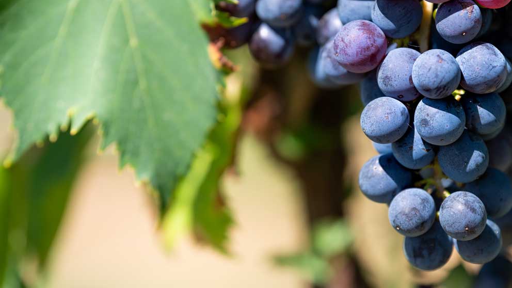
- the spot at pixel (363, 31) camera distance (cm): 25.9
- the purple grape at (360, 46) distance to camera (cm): 25.8
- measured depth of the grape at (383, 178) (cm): 26.7
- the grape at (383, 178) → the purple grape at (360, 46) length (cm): 4.3
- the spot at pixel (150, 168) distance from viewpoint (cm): 29.6
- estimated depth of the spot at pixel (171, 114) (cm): 29.8
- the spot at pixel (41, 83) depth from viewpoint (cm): 29.6
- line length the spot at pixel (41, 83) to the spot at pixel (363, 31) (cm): 11.6
